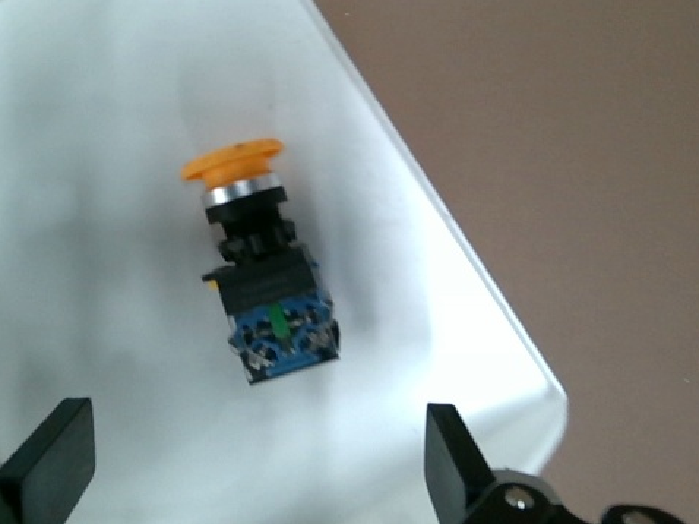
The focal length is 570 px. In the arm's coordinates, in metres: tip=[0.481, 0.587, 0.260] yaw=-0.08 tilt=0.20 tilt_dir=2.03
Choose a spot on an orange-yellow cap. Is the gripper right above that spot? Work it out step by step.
Orange-yellow cap: pixel (244, 160)
Where the gripper would land: (288, 370)
Error right in the image ≈ -0.011 m
Error up in the image ≈ 0.078 m
Image right, in the arm's axes = (cos(yaw), sin(yaw)) = (cos(-0.08), sin(-0.08)) = (0.997, -0.080)
Image up, in the arm's axes = (-sin(yaw), cos(yaw)) = (0.080, 0.997)
Move = error right × image right + error up × image up = -0.011 × (0.997, -0.080) + 0.078 × (0.080, 0.997) = (-0.005, 0.079) m
Goal = tip + move = (0.481, 0.587) + (-0.005, 0.079) = (0.476, 0.666) m
Length of the move = √((-0.005)² + 0.079²) = 0.079 m
Lined up (within 0.02 m)? 0.079 ≥ 0.02, so no
